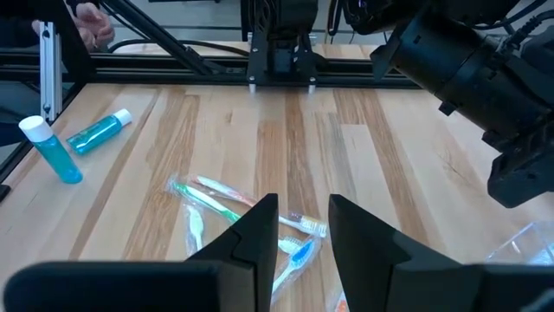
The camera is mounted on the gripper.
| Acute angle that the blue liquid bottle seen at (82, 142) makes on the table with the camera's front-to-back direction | 35 degrees |
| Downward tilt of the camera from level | 47 degrees |
